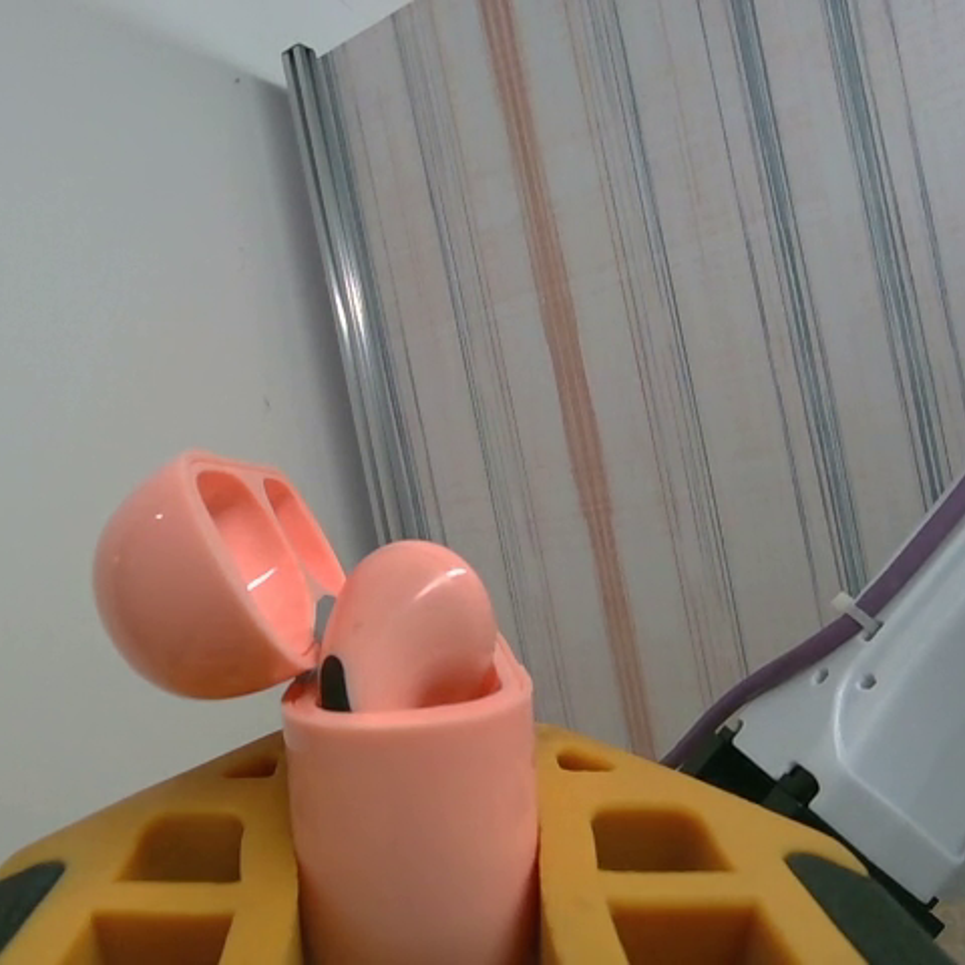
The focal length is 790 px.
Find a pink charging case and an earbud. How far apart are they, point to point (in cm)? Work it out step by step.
Pink charging case: at (411, 803), depth ≈ 5.6 cm
Earbud: at (411, 634), depth ≈ 6.5 cm
Gap across the image ≈ 1.0 cm
Depth gap = 6.5 − 5.6 = 0.9 cm
Total distance = √(gap across the image² + depth gap²) = √(1.0² + 0.9²) = 1.3 cm
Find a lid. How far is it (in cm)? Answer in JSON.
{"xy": [214, 567], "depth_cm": 6.4}
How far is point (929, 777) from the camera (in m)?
0.237
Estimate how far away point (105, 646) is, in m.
0.696
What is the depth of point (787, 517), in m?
0.719
